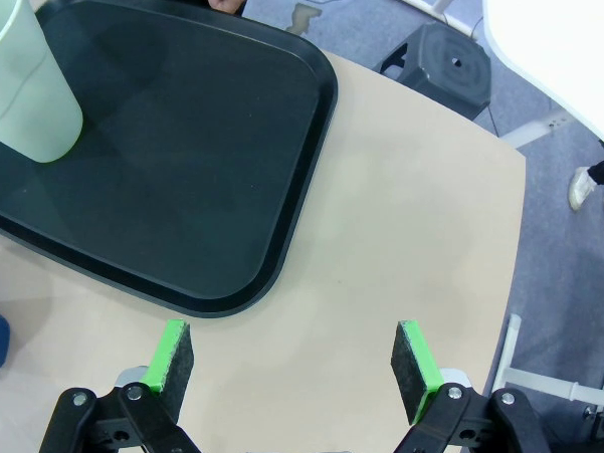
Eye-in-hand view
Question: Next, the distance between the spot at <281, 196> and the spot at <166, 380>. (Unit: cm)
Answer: 21.5

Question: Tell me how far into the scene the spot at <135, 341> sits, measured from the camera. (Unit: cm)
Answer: 26.4

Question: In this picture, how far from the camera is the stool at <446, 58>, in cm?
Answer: 93.2

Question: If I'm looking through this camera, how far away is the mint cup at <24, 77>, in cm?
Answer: 15.6

